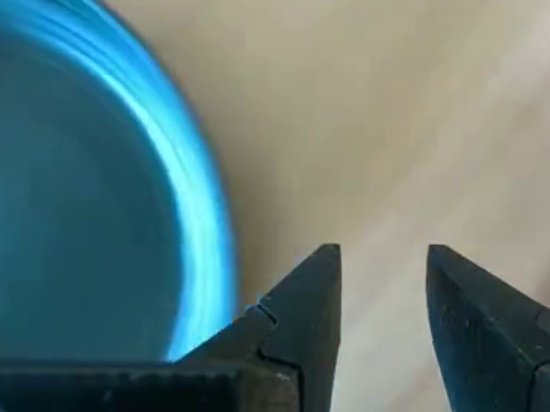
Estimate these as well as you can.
* **jaw tip to the dark dish at (9, 165) distance:** 293 mm
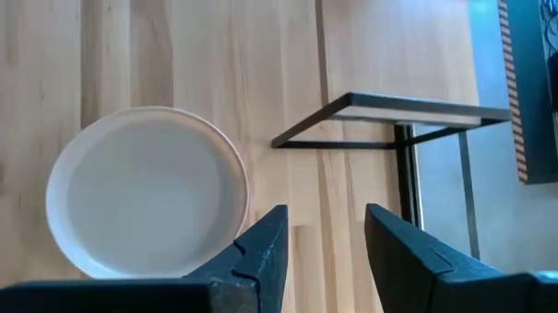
* **jaw tip to the cream plate at (148, 191) distance:** 272 mm
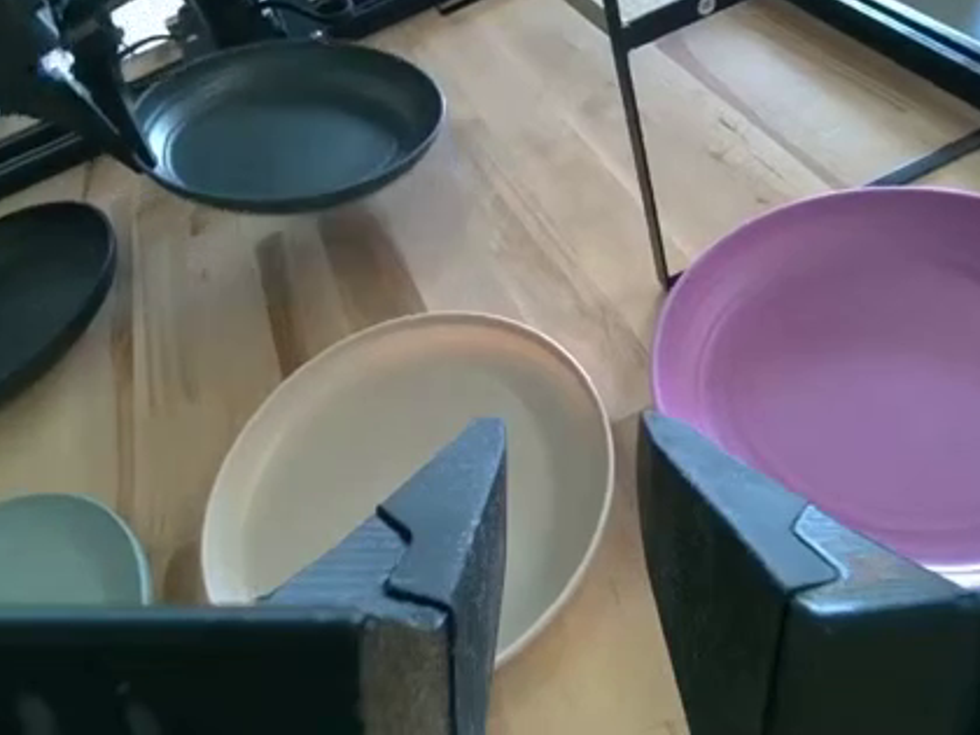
* **jaw tip to the purple plate at (941, 372) distance:** 266 mm
